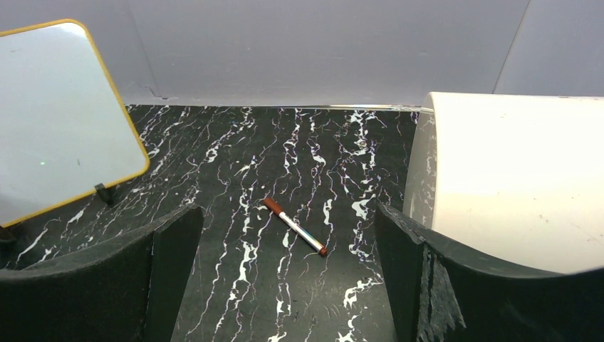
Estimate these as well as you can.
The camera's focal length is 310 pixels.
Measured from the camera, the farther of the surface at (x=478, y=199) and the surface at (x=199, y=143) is the surface at (x=199, y=143).
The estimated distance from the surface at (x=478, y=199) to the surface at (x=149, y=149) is 62.8 centimetres.
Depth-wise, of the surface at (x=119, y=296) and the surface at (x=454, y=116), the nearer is the surface at (x=119, y=296).
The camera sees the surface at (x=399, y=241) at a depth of 11.3 centimetres.
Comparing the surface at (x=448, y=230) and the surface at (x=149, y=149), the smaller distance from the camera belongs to the surface at (x=448, y=230).
